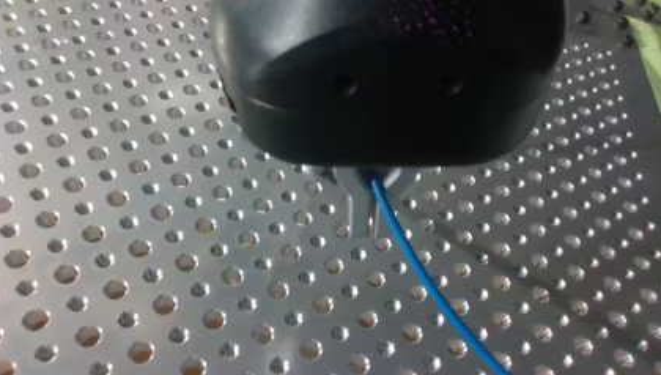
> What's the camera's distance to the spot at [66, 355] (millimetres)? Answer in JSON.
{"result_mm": 171}
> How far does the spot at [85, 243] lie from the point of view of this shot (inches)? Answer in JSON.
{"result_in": 7.8}
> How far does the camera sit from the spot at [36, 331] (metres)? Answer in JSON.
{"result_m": 0.174}
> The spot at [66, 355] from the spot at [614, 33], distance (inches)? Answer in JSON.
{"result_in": 18.0}
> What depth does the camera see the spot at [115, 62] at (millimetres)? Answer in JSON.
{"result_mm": 267}
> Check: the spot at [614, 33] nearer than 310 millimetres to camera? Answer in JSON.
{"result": false}
